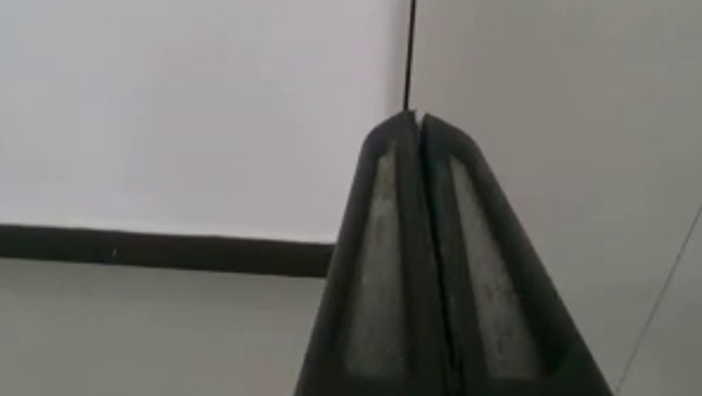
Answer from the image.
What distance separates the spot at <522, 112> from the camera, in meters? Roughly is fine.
I'd say 0.53 m.
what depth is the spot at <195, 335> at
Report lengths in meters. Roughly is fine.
Looks like 1.02 m.
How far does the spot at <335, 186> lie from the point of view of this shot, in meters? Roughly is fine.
It's about 0.95 m away.
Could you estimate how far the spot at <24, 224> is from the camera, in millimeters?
Depth: 1049 mm.
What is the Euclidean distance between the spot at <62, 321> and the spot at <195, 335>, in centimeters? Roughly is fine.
I'd say 18 cm.
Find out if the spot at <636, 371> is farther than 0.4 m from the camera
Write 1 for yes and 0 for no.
1
